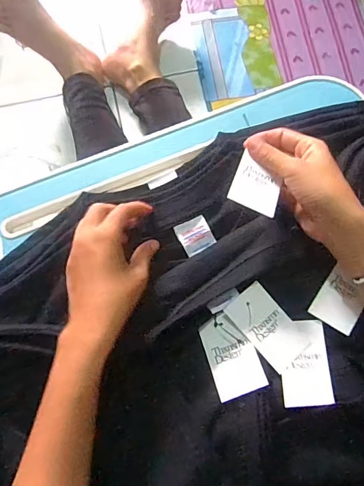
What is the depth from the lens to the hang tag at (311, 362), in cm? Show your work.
Edges: (300, 320), (310, 407)
Actual span across the view ≈ 8.3 cm
Apparent span = √((310 - 300)² + (407 - 320)²) = 88 px
Focal length ≈ 410 px
Depth = focal length · actual span / apparent span = 410 · 8.3 / 88 = 38.7 cm
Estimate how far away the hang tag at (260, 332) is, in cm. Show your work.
Edges: (239, 294), (296, 358)
Actual span across the view ≈ 8.2 cm
Apparent span = √((296 - 239)² + (358 - 294)²) = 86 px
Depth = focal length · actual span / apparent span = 410 · 8.2 / 86 = 39.1 cm
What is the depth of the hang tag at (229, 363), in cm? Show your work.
Edges: (216, 314), (247, 394)
Actual span across the view ≈ 8.0 cm
Apparent span = √((247 - 216)² + (394 - 314)²) = 86 px
Depth = focal length · actual span / apparent span = 410 · 8.0 / 86 = 38.1 cm
